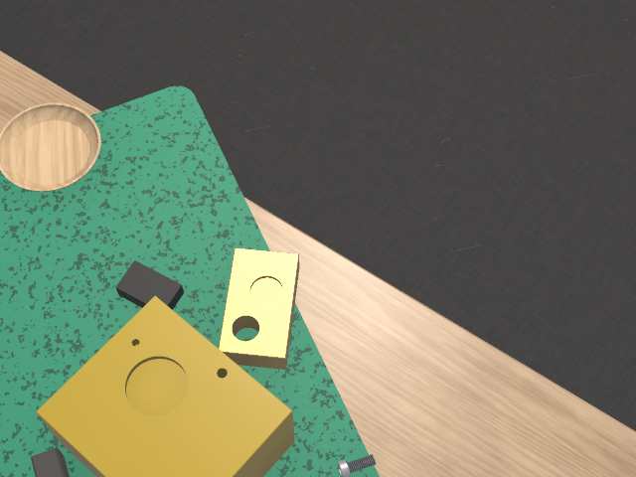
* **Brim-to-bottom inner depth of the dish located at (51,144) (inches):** 0.4
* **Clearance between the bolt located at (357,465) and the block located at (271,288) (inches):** 3.1
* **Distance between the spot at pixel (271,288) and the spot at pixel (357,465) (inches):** 5.6
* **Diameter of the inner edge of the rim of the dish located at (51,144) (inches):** 3.1
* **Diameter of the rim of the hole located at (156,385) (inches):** 1.6
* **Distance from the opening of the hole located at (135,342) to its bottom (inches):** 0.4
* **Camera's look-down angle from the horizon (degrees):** 62
